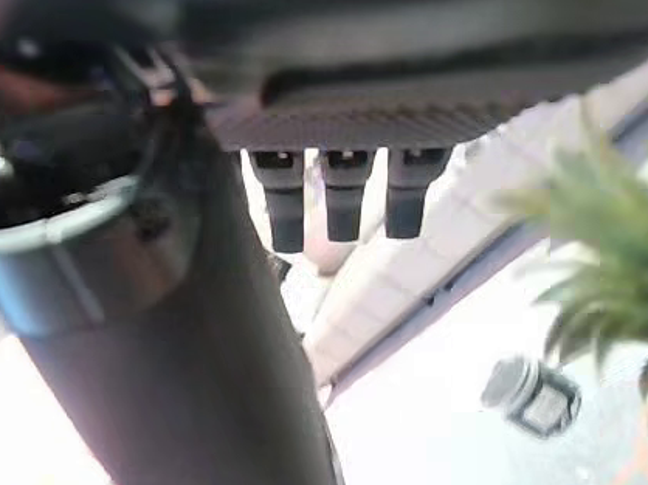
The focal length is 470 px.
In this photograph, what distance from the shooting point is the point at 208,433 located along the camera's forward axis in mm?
62

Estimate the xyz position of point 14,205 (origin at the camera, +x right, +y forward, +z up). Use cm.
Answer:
(-3.9, 5.6, 0.5)

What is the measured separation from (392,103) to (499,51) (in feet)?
0.048

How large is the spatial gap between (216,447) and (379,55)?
56 mm

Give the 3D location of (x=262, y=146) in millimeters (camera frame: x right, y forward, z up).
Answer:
(-11, 80, 16)

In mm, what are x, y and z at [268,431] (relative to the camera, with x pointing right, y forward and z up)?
(-9, 68, -29)

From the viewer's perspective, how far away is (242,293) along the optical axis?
5.9 centimetres

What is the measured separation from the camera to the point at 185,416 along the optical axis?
5.9cm

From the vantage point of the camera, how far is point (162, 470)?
2.59 inches

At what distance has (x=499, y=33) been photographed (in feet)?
0.173

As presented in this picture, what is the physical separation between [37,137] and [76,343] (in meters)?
0.024

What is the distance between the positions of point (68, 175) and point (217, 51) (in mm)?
24

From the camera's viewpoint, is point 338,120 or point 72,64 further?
point 338,120

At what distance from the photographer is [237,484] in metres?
0.069

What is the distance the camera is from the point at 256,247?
6.3 centimetres

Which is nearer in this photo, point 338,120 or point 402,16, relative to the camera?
point 402,16

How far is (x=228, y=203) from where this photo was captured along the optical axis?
0.185 feet

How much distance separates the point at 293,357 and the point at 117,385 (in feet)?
0.086

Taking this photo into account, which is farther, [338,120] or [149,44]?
[338,120]

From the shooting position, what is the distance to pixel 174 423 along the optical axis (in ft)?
0.195

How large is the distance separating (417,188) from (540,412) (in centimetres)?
31.1
